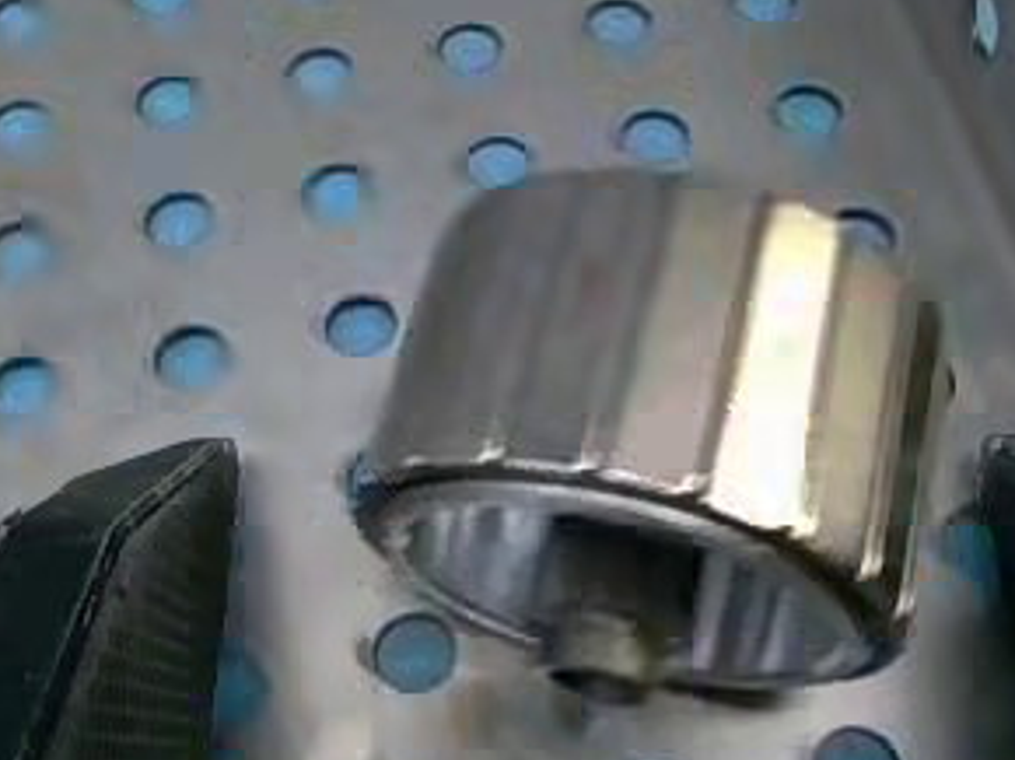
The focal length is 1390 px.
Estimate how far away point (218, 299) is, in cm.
11.9
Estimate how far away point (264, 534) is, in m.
0.106
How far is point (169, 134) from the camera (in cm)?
12.9
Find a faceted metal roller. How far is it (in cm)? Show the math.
Pixel: (659, 425)
Endpoints: (393, 385), (918, 490)
Size in the image = √((918 - 393)² + (490 - 385)²) = 535 px
Real size ≈ 3.2 cm
Distance from the camera = focal length × real size / size in the image = 1390 × 3.2 / 535 = 8.3 cm
